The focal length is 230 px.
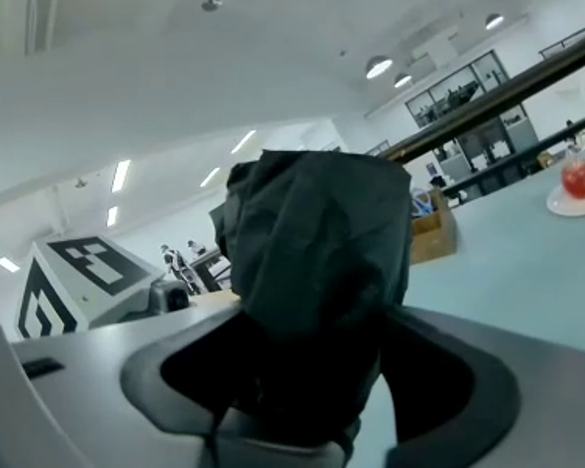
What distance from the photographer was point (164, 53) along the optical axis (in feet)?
6.804

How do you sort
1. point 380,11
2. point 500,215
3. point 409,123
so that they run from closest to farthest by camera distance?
point 500,215, point 380,11, point 409,123

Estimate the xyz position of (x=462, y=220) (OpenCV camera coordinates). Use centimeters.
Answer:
(45.7, -2.2, 53.7)

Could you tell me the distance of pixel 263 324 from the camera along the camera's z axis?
10.3cm

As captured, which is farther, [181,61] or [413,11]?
[413,11]

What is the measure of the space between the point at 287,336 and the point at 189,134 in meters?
2.827

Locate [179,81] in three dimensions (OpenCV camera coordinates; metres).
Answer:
(-1.406, -1.750, 2.303)

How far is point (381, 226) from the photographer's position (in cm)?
9.5

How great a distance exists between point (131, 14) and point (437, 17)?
5731mm

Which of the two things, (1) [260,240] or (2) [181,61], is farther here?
(2) [181,61]

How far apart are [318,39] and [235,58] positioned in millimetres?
1446

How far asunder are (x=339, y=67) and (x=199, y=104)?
3093mm

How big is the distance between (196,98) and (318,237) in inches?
123.14

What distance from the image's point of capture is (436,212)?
48.6 centimetres

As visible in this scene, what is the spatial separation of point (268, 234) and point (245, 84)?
3585 millimetres

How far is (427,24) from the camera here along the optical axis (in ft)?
10.862

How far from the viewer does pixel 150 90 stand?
81.78 inches

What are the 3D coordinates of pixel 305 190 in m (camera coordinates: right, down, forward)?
(0.005, -0.017, 0.092)

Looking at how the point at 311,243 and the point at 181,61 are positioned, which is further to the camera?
the point at 181,61

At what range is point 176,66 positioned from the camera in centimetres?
224.3

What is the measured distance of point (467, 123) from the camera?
1.768 feet

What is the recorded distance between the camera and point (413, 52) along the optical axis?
400.9 cm

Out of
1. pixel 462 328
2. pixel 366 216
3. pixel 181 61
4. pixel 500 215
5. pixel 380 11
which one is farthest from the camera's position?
pixel 380 11
